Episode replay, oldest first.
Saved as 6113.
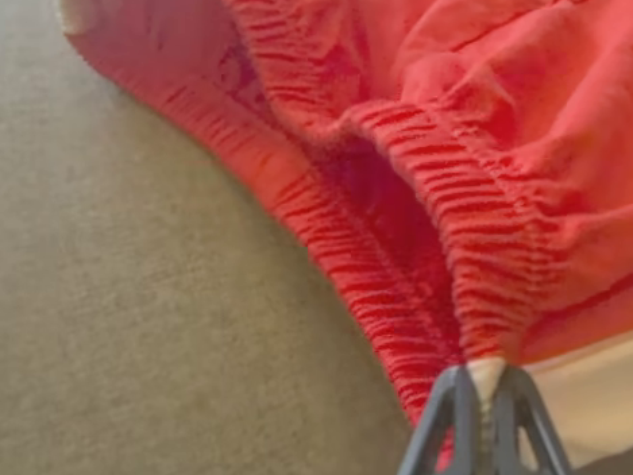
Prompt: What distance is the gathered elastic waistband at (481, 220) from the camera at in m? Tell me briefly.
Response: Measured from the camera, the gathered elastic waistband at (481, 220) is 0.119m away.

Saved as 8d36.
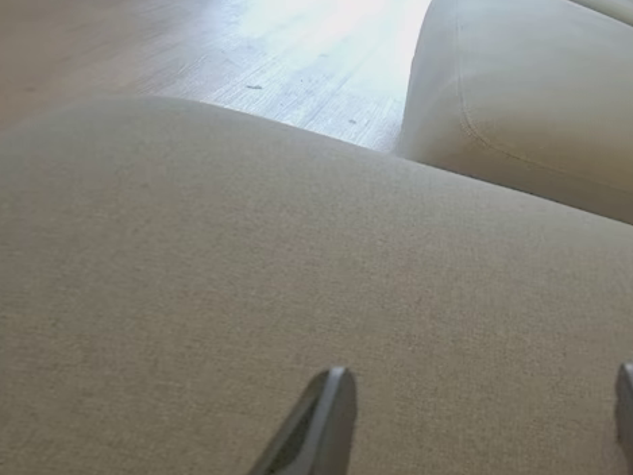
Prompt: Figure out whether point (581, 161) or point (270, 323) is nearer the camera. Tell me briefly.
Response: Of the two, point (270, 323) and point (581, 161), the one nearest the camera is point (270, 323).

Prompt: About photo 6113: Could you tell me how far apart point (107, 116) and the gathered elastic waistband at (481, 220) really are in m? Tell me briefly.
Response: The estimated distance from the gathered elastic waistband at (481, 220) to point (107, 116) is 0.134m.

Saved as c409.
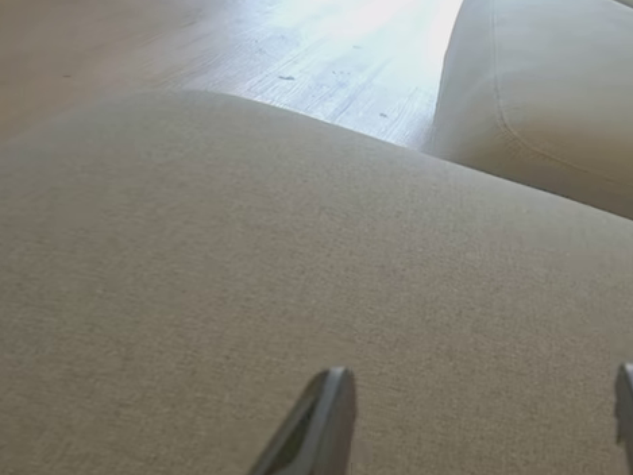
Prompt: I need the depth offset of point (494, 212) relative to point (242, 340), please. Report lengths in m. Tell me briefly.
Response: Measured from the camera, point (494, 212) sits behind point (242, 340) by 0.140m.

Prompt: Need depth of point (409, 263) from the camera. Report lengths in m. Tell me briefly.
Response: Seen from the camera, point (409, 263) lies at a depth of 0.334m.

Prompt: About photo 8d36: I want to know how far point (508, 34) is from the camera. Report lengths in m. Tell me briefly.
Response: Point (508, 34) appears at a camera distance of 1.039m.

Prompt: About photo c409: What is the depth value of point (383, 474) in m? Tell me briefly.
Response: From where the picture was taken, point (383, 474) is about 0.221m away.

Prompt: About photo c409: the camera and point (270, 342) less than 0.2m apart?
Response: no

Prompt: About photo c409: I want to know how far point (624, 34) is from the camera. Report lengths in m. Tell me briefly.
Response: From the lens, point (624, 34) is about 1.187m away.

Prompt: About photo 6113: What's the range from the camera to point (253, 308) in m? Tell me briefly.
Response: Along the camera's viewing axis, point (253, 308) is 0.173m out.

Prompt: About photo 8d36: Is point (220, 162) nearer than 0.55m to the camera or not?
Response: yes

